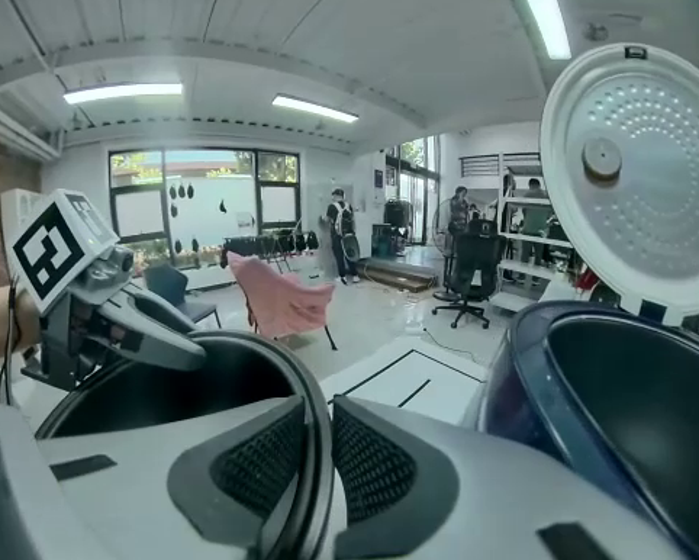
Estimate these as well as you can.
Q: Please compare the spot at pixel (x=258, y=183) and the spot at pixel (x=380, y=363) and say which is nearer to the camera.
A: The spot at pixel (x=380, y=363).
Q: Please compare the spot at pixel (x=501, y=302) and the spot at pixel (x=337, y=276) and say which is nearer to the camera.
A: The spot at pixel (x=501, y=302).
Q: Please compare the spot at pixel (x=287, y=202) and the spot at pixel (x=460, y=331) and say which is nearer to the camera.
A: The spot at pixel (x=460, y=331).
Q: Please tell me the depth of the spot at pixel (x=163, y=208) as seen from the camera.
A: 2.83 metres.
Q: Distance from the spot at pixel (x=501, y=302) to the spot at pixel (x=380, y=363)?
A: 2.86 metres.
